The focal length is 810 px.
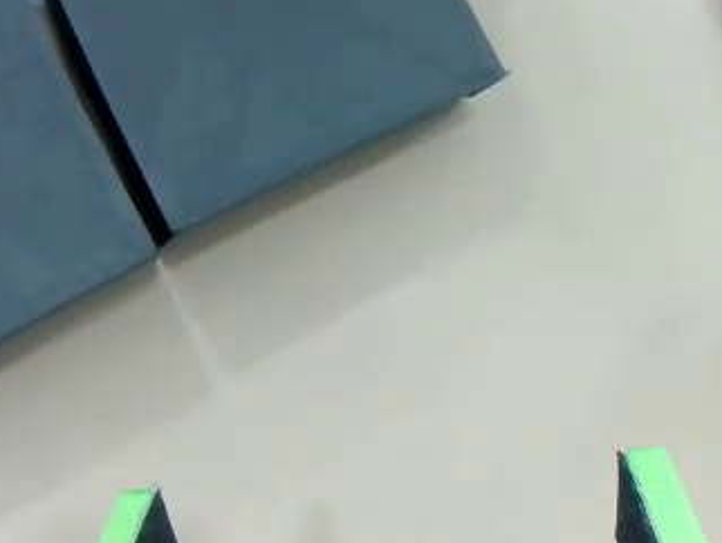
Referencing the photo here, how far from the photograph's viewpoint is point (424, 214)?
0.493 meters

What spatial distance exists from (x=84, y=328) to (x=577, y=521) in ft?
0.989

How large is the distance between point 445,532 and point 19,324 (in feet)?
0.821

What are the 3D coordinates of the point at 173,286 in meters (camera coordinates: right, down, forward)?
(-0.106, 0.008, 0.451)

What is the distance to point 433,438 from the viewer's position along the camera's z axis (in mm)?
449

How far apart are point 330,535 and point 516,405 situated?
0.132 meters

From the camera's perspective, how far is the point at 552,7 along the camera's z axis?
0.566 m

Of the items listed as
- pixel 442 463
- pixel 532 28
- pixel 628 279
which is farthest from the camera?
pixel 532 28

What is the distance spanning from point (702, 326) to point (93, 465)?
38.5 cm

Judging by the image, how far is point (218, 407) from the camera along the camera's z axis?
434 mm

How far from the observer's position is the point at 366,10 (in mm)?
440

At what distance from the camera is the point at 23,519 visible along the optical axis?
39.4cm

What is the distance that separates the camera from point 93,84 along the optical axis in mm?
402

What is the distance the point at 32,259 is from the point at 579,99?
0.372 meters

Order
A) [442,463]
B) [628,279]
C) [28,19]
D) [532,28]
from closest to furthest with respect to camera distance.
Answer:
[28,19]
[442,463]
[628,279]
[532,28]

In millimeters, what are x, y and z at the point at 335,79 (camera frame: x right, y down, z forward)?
(-14, -103, 430)

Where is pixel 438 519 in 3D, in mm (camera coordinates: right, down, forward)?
(42, 137, 435)

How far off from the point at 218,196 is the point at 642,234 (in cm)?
28.1

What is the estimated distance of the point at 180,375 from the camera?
436mm

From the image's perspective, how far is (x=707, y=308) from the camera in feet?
1.667

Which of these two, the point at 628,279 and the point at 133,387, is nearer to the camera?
the point at 133,387

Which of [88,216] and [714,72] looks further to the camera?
[714,72]

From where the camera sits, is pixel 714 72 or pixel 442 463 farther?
pixel 714 72
